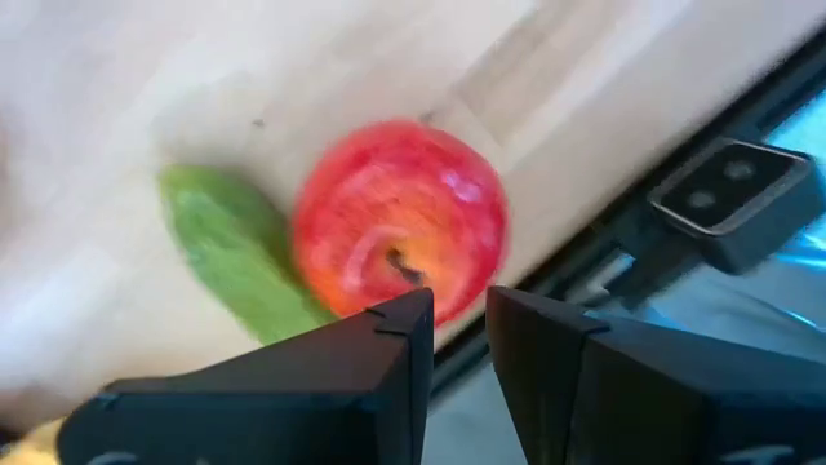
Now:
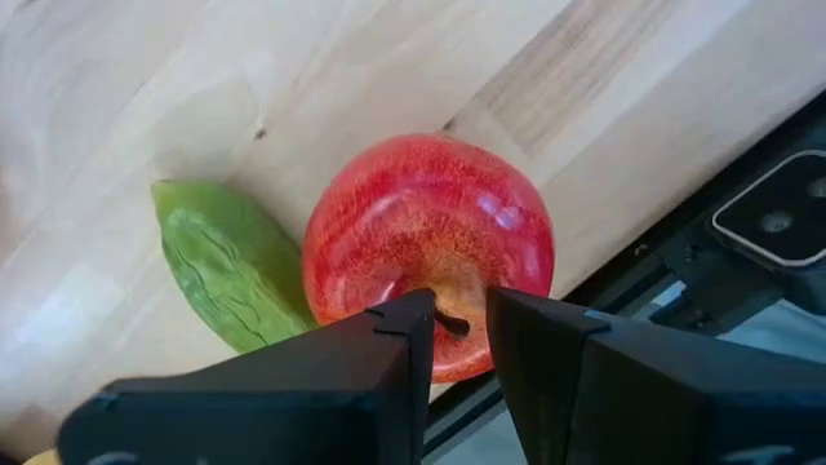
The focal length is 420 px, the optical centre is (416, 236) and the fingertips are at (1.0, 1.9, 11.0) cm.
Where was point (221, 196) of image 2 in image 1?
[223, 181]
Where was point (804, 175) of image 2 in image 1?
[722, 161]
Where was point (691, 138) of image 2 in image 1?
[637, 130]
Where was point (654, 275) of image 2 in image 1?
[606, 249]
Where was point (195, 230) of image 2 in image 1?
[201, 211]
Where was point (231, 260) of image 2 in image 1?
[234, 236]
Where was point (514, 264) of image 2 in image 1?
[474, 234]
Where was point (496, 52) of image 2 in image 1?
[468, 50]
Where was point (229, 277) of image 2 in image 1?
[231, 251]
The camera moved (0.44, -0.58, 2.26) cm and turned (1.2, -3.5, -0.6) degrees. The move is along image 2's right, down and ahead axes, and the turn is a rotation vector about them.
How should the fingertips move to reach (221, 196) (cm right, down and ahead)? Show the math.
Same point in image 1: (223, 181)
Lens distortion: small
Without the rotation = (223, 181) rotated by (-1.2, 3.5, 0.6) degrees = (254, 189)
Disparity in x = 254 - 221 = 33 px
Pixels from centre = 254 - 416 = -162 px
Depth = (focal length * move right - pixels from centre * move ahead) / disparity = (420 * 0.44 - (-162) * 2.26) / 33 = (184.8 - (-366.12)) / 33 = 550.92 / 33 = 16.7 cm
Right of the camera = (x - centre x) * depth / focal length = (221 - 416) * 16.7 / 420 = -7.8 cm
Down from the camera = (y - centre y) * depth / focal length = (196 - 236) * 16.7 / 420 = -1.6 cm
From the fingertips = (right, down, depth) - fingertips = (-7.8, -1.6, 16.7) - (1.0, 1.9, 11.0) = (-8.8, -3.5, 5.7) cm
Between the fingers? no
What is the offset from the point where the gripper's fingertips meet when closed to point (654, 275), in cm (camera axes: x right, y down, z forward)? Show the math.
Same point in image 1: (606, 249)
Lens distortion: small
Without the rotation = (606, 249) rotated by (-1.2, 3.5, 0.6) degrees = (638, 261)
Disparity in x = 638 - 654 = -16 px
Pixels from centre = 638 - 416 = 222 px
Depth = (focal length * move right - pixels from centre * move ahead) / disparity = (420 * 0.44 - 222 * 2.26) / (-16) = (184.8 - 501.72) / (-16) = -316.92 / (-16) = 19.8 cm
Right of the camera: about 11.4 cm
Down from the camera: about 1.9 cm
From the fingertips = (right, down, depth) - fingertips = (11.4, 1.9, 19.8) - (1.0, 1.9, 11.0) = (10.4, 0.0, 8.8) cm
Between the fingers? no
